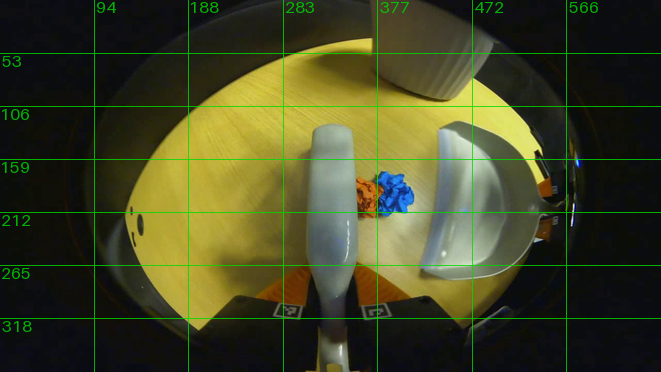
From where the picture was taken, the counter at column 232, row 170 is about 0.172m away.
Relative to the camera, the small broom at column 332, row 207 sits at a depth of 0.111m.
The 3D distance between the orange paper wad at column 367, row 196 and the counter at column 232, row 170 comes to 0.156m.
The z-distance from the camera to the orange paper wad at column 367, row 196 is 0.137m.
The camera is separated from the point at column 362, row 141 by 0.176m.
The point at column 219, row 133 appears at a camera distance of 0.182m.
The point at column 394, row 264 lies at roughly 0.146m from the camera.
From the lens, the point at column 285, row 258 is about 0.151m away.
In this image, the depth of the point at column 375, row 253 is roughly 0.151m.
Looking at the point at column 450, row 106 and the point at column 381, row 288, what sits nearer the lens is the point at column 381, row 288.
